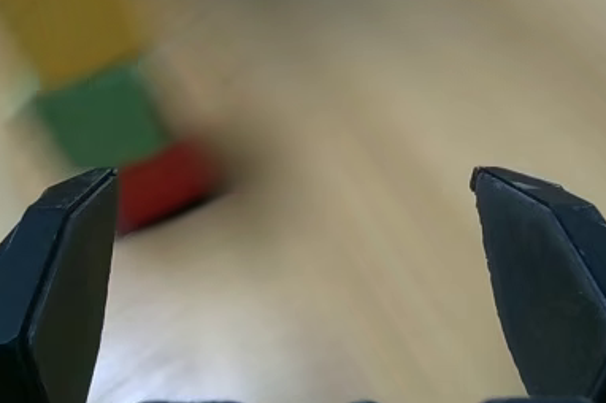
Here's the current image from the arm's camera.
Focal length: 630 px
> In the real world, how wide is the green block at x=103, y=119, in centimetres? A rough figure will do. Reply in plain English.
The real-world width of the green block at x=103, y=119 is close to 3 cm.
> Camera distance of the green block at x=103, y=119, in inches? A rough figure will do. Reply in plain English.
The green block at x=103, y=119 sits 8 in from the camera.
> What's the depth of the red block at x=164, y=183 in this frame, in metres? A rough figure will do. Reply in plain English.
Seen from the camera, the red block at x=164, y=183 lies at a depth of 0.23 m.
